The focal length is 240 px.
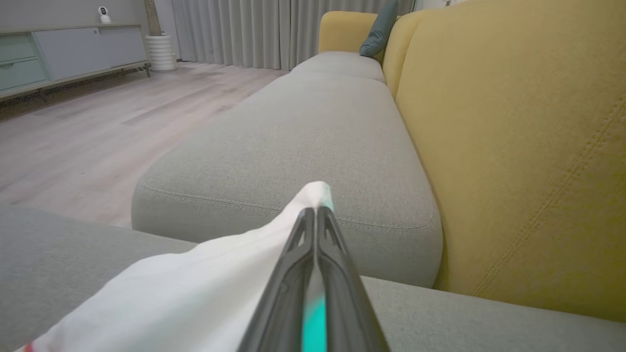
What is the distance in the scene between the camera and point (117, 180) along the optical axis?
0.98 m

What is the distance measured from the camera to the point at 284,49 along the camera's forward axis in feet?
10.35

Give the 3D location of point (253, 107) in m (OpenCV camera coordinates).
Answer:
(-0.171, -0.249, 0.682)

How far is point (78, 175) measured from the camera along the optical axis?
1002 mm

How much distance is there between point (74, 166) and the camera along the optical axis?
3.463 ft

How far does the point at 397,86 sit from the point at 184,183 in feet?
3.69

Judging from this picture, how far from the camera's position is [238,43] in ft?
10.49

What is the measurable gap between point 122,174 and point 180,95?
4.354 feet

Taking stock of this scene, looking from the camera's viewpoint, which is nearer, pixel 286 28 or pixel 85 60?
pixel 85 60

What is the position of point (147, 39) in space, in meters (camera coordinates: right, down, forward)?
(-1.780, -1.678, 2.519)

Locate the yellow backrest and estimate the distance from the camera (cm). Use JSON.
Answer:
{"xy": [513, 146], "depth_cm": 29.1}

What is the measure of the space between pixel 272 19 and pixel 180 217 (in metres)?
3.44

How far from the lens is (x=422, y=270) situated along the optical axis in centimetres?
38.5

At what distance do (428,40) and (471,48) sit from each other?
388 millimetres

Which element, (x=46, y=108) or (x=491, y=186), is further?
(x=46, y=108)

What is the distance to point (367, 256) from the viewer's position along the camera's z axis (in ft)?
1.22

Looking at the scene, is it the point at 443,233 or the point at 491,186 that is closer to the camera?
the point at 491,186

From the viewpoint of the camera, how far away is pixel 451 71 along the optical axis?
0.53 m
